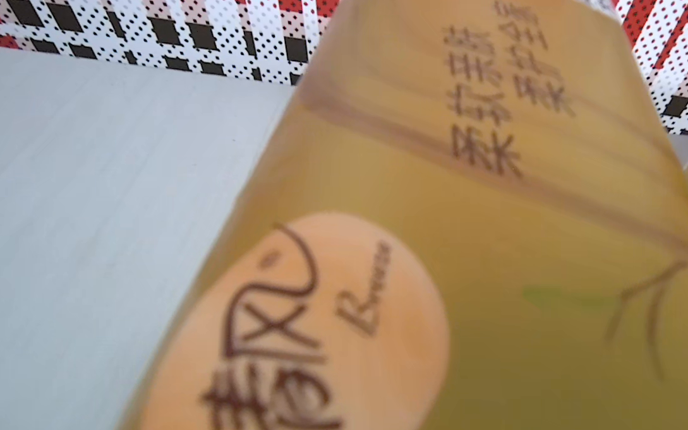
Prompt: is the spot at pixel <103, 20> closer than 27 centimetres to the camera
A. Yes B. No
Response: B. No

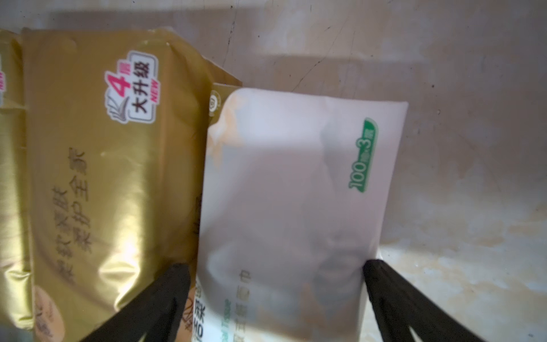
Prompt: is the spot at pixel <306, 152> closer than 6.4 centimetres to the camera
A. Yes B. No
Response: B. No

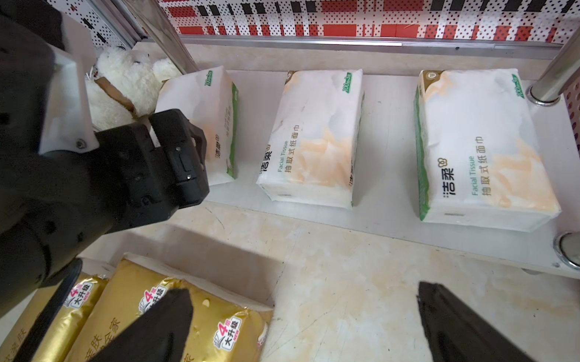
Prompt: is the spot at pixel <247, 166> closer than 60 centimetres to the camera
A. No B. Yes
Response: B. Yes

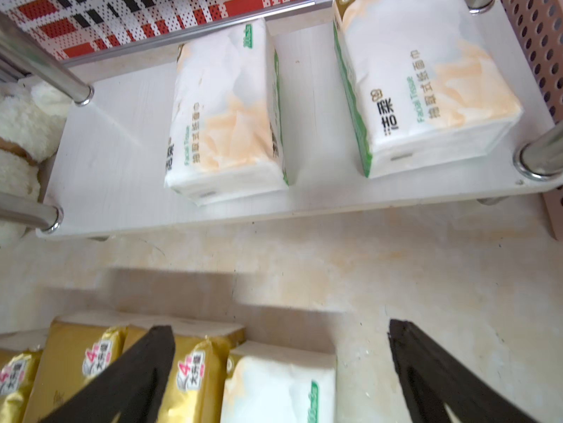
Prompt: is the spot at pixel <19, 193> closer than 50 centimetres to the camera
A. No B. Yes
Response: B. Yes

